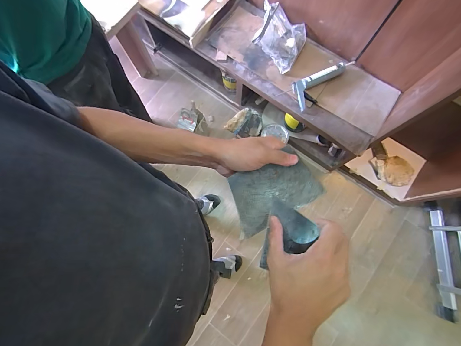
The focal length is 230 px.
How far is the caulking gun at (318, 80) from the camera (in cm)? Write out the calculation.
Edges: (300, 111), (354, 61)
True size ≈ 36.8 cm
Size in the image = √((354 - 300)² + (111 - 61)²) = 74 px
Distance from the camera = focal length × true size / size in the image = 230 × 36.8 / 74 = 114.4 cm
